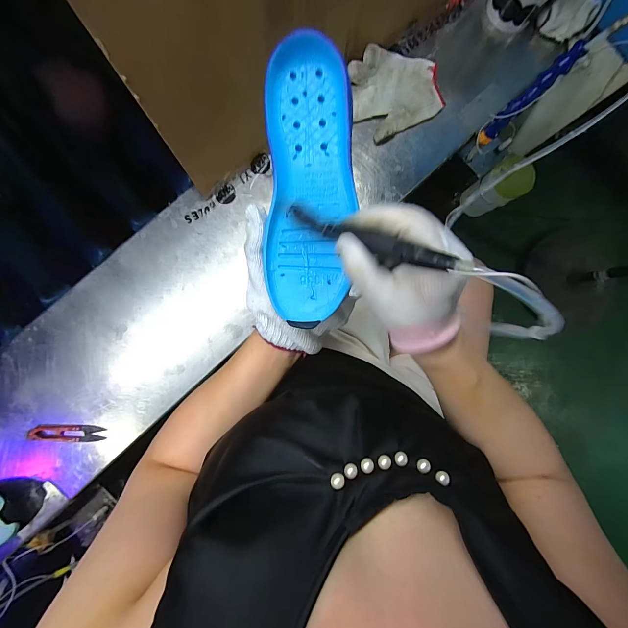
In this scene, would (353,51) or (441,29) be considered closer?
(353,51)

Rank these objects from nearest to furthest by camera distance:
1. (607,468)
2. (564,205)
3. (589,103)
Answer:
1. (589,103)
2. (564,205)
3. (607,468)

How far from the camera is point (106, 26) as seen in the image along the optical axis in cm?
21.7

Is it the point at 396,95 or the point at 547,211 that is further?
the point at 547,211

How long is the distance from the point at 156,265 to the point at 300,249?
0.30 meters

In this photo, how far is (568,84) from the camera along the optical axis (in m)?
0.57

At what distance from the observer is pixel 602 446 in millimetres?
1400

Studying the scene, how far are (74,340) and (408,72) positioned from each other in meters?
0.68

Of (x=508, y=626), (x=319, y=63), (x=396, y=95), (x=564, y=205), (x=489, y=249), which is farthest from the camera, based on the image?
(x=489, y=249)

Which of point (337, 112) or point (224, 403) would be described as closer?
point (337, 112)

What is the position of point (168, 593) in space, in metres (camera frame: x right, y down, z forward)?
(-0.075, 0.143, 0.153)

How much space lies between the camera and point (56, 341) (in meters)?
0.47

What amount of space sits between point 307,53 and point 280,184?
0.327ft

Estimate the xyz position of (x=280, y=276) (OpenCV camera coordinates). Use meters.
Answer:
(-0.031, -0.035, 0.279)

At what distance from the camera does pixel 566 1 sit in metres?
0.46

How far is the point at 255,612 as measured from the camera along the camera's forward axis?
154 millimetres

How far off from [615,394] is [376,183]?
1565 millimetres

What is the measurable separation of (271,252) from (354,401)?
0.16 m

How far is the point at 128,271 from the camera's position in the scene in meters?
0.47

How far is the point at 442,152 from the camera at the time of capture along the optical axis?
1.643 ft

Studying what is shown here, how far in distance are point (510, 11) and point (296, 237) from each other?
1.793ft

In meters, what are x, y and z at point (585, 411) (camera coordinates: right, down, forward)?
(1.263, 0.455, 1.393)

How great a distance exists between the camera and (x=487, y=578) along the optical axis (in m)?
0.17
